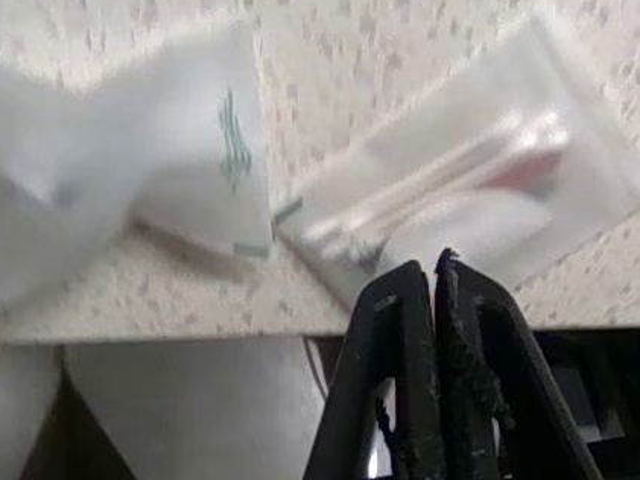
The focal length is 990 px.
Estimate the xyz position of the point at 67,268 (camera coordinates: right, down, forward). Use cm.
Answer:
(-6.7, 0.8, 26.6)

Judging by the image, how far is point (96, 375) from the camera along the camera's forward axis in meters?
1.281

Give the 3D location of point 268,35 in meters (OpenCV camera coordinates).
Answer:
(-0.014, -0.054, 0.273)

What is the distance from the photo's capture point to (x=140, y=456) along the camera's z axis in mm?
1324

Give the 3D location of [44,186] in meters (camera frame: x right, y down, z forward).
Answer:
(-0.069, -0.013, 0.254)

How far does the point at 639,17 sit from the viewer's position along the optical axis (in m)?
0.281

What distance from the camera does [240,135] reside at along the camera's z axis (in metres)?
0.263

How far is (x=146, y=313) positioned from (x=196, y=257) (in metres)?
0.025

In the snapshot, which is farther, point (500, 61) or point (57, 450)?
point (57, 450)

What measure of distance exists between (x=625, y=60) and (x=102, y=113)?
0.145 metres

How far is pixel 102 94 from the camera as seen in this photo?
26.1 cm

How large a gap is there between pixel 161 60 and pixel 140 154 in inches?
1.10

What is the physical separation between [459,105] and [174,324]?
4.24 inches

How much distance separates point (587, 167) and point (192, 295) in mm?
123

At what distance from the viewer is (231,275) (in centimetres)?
30.1

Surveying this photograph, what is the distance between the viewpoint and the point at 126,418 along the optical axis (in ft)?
4.245

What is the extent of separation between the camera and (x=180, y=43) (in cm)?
26.6

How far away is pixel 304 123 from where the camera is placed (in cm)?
28.4

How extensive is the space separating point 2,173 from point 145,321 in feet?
0.229
